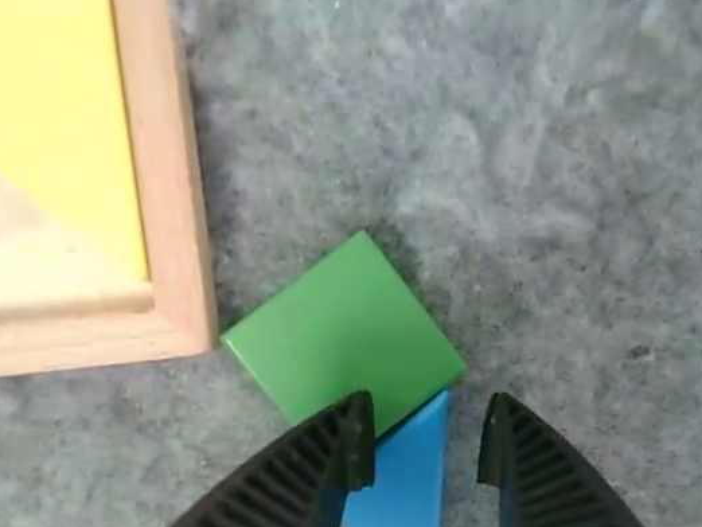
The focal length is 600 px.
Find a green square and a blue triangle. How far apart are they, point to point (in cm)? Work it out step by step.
Green square: pixel (346, 330), depth ~ 12.0 cm
Blue triangle: pixel (394, 515), depth ~ 12.5 cm
Gap in the image plane ~ 4.0 cm
Depth gap = 12.5 - 12.0 = 0.5 cm
Straight-line distance = sqrt(gap in the image plane**2 + depth gap**2) = sqrt(4.0**2 + 0.5**2) = 4.0 cm
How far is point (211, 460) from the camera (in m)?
0.129
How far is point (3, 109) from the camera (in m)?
0.110
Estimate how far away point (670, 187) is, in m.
0.131
